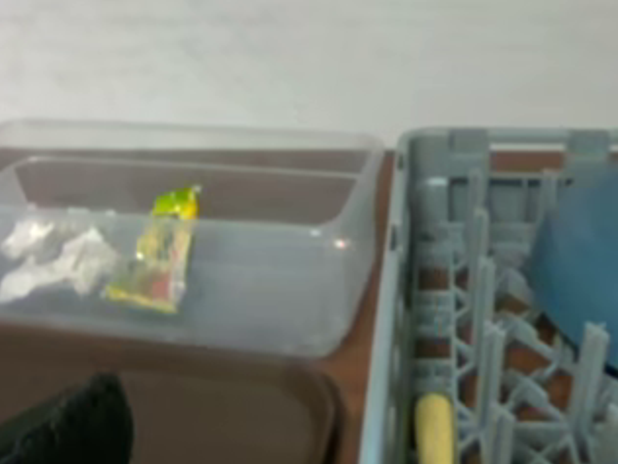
The estimated depth of the surface at column 317, row 34 from the camera is 0.617m.
From the viewpoint of this photo, the surface at column 243, row 173 is 0.514m away.
The distance between the camera and the surface at column 609, row 435 comes out to 0.273m.
The surface at column 532, row 102 and the surface at column 441, row 306 differ in depth, and the closer of them is the surface at column 441, row 306.
Measured from the camera, the surface at column 384, row 194 is 0.609m away.
